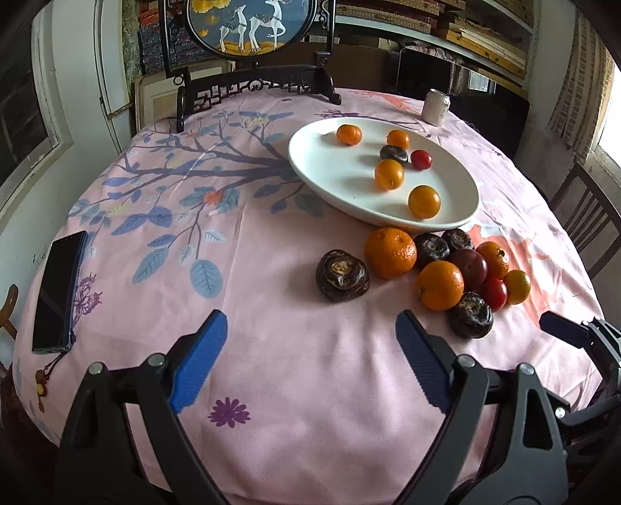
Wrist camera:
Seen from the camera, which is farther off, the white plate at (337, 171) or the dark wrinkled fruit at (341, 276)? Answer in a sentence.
Out of the white plate at (337, 171) and the dark wrinkled fruit at (341, 276), the one further from the camera is the white plate.
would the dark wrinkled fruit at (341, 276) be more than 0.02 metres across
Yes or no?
yes
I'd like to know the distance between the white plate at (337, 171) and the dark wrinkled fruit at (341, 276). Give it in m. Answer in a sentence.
The vector from the white plate at (337, 171) to the dark wrinkled fruit at (341, 276) has a length of 0.162 metres.
